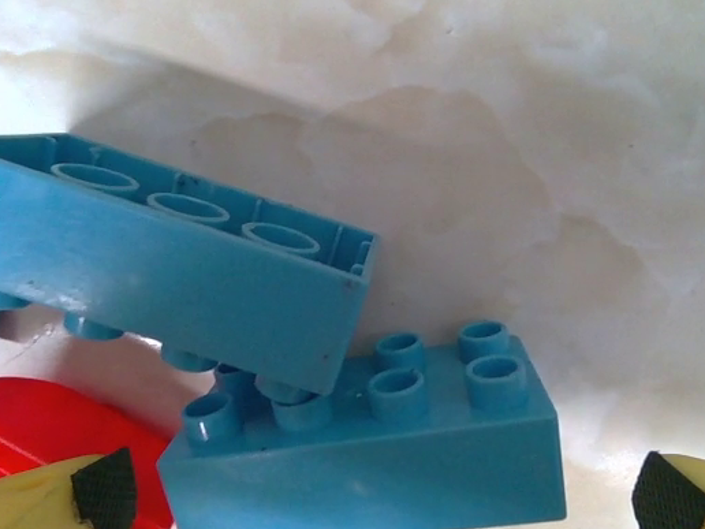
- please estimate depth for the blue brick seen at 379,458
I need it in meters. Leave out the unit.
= 0.081
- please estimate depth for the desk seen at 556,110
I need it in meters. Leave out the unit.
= 0.095
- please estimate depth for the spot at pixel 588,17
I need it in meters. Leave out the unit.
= 0.091
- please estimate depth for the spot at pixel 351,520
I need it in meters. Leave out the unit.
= 0.085
